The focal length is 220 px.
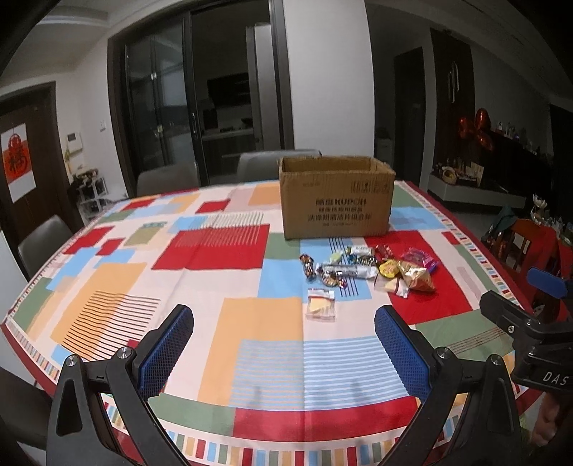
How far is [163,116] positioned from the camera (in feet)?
4.602

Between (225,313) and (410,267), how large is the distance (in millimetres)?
306

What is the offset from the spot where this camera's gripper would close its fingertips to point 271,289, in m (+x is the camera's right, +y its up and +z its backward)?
(-0.020, -0.041, -0.228)

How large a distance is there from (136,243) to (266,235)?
0.377 m

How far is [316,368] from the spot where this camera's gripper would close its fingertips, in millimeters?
162

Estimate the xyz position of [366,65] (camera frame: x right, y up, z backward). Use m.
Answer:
(0.573, 1.231, -1.073)

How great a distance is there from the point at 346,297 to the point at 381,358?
0.118 meters

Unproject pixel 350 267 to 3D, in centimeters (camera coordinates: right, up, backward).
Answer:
(11.4, -4.0, -36.5)

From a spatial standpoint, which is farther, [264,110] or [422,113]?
[422,113]

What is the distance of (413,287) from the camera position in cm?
31.2

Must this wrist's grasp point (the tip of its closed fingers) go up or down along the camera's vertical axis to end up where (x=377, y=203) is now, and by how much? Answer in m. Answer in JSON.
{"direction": "up", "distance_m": 0.117}

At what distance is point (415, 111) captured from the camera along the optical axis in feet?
7.355

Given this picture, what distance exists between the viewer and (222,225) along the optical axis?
1.842 feet

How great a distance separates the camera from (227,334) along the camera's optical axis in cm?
28.6

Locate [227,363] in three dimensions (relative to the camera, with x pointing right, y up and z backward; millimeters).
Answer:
(-72, -153, -247)

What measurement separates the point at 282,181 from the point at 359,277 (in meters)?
0.222

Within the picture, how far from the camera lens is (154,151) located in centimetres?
157.4

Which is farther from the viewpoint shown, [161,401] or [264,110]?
[264,110]

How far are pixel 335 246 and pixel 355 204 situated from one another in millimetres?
96

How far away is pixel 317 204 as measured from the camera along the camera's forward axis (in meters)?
0.424

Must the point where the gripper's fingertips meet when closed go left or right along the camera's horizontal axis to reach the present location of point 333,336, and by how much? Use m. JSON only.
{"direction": "right", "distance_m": 0.067}

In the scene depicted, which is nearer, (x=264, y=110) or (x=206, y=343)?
(x=206, y=343)

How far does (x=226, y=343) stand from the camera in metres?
0.273

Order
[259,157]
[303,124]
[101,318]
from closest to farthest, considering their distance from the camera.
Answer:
[101,318]
[259,157]
[303,124]

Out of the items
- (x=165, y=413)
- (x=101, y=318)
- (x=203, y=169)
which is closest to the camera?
(x=165, y=413)

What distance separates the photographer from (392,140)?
10.074ft

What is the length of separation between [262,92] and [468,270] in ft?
5.628
